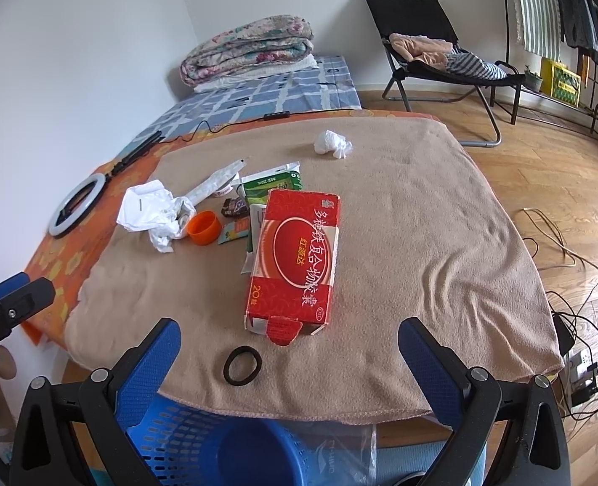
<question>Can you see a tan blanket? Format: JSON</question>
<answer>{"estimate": true}</answer>
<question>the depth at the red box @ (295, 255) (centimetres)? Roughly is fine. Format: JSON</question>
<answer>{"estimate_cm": 24}</answer>
